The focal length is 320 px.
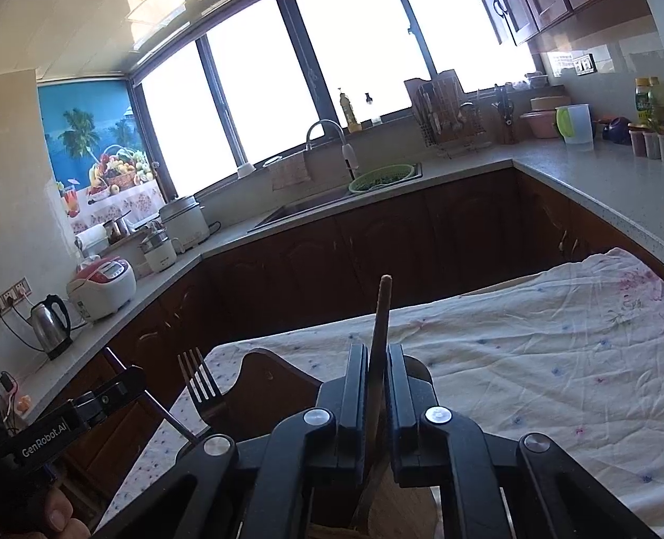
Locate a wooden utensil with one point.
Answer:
(381, 323)

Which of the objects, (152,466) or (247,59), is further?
(247,59)

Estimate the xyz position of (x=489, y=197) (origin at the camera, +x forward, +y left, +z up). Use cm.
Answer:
(106.3, -57.0, 26.7)

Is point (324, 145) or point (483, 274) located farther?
point (324, 145)

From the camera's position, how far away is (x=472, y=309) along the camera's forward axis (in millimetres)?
413

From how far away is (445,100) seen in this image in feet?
4.112

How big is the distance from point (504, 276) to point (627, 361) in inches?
40.99

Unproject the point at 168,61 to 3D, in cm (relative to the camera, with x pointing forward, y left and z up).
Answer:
(180.3, 125.4, 150.0)

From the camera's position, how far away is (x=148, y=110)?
1.992 m

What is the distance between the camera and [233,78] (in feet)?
5.906

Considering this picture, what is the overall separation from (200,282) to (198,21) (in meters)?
1.775

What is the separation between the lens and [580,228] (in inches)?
22.24

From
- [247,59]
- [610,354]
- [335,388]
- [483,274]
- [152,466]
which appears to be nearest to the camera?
[335,388]

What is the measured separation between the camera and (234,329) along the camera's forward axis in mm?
1594

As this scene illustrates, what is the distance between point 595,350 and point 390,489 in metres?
0.283

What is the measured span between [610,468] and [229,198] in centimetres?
211.1

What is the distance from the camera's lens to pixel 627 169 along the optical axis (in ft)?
1.677

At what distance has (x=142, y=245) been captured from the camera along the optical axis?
1.467 metres
